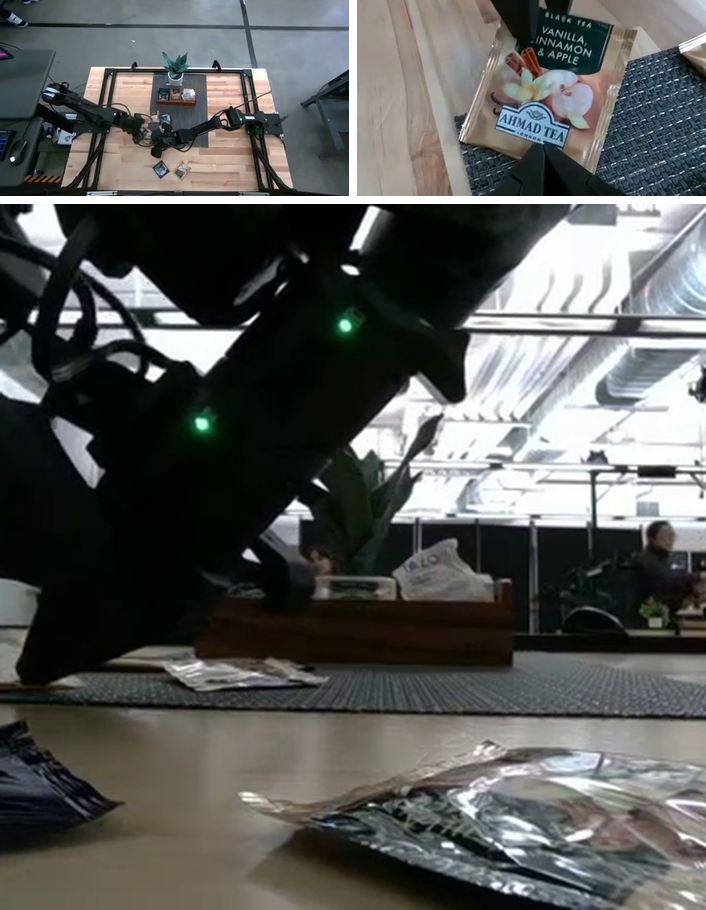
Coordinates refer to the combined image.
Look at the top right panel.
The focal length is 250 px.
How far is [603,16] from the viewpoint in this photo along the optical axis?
0.134 meters

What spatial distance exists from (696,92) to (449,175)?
0.369ft

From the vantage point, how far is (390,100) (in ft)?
0.361

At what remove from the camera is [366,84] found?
0.376 ft

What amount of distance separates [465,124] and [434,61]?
1.58 inches

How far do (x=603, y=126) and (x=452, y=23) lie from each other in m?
0.093

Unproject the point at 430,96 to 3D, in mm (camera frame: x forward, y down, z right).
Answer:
(111, -1, -46)

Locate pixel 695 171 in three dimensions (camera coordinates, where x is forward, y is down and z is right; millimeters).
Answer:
(96, 28, 63)

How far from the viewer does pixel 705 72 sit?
0.116 m

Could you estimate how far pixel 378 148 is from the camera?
0.097 metres

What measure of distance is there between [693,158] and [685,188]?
0.045ft

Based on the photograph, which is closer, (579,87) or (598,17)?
(579,87)

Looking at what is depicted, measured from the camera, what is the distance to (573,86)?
103mm

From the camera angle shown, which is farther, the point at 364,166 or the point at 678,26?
the point at 678,26

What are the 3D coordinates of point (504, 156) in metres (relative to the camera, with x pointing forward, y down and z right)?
(0.097, 0.023, -0.011)

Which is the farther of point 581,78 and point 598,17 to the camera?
point 598,17

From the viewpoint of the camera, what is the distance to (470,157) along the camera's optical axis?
9.6 cm

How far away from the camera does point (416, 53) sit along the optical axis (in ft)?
0.404

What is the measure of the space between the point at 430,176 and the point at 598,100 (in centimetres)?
7.3

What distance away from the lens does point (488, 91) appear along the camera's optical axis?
0.347 ft

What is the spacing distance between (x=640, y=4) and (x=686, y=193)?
0.321ft
